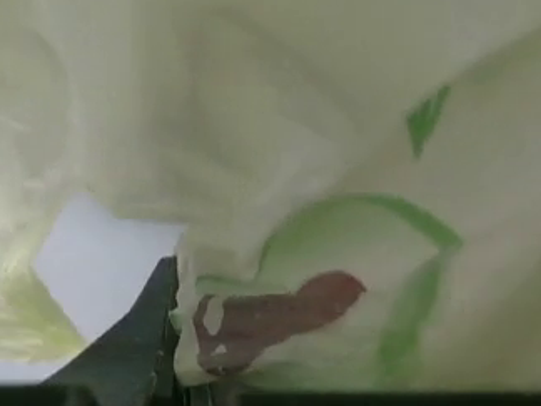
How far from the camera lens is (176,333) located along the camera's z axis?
99 millimetres

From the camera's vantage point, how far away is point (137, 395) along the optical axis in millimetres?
74

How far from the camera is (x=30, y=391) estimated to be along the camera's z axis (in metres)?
0.035

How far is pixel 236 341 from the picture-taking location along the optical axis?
96 mm

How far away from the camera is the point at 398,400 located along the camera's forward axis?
3.7cm

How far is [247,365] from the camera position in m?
0.088
